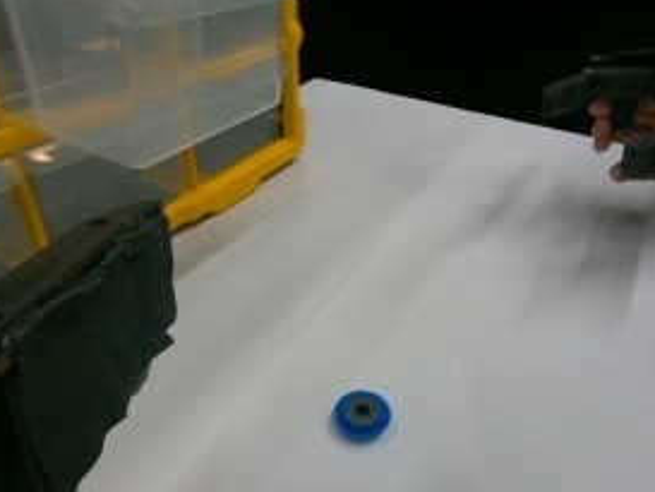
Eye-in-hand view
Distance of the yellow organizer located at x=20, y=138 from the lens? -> approximately 27.5 cm
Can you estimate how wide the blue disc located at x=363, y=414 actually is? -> approximately 2.8 cm
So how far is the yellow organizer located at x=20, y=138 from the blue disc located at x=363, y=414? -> approximately 23.2 cm
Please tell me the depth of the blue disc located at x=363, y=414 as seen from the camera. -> approximately 26.7 cm
